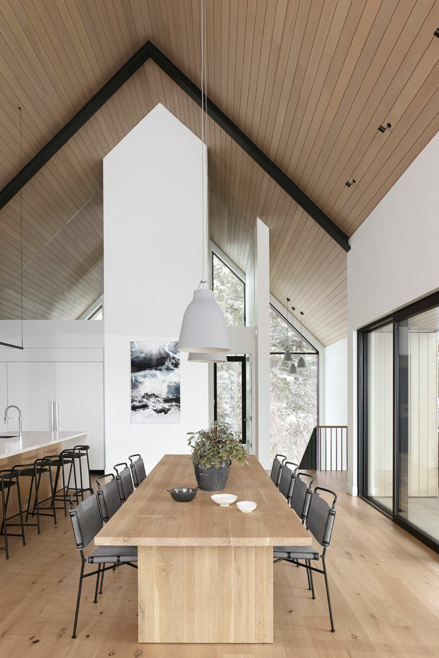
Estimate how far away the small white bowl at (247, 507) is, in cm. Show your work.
Edges: (236, 505), (257, 505)
True size ≈ 12.3 cm
Size in pixels = 257 − 236 = 21 px
Focal length ≈ 500 px
Distance from the camera = focal length × true size ÷ size in pixels = 500 × 12.3 ÷ 21 = 292.9 cm
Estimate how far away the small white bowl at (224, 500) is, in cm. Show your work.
Edges: (210, 497), (237, 499)
True size ≈ 16.2 cm
Size in pixels = √((237 − 210)² + (499 − 497)²) = 27 px
Distance from the camera = focal length × true size ÷ size in pixels = 500 × 16.2 ÷ 27 = 300.0 cm
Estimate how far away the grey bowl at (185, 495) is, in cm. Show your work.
Edges: (168, 491), (197, 491)
True size ≈ 18.8 cm
Size in pixels = 197 − 168 = 29 px
Distance from the camera = focal length × true size ÷ size in pixels = 500 × 18.8 ÷ 29 = 324.1 cm
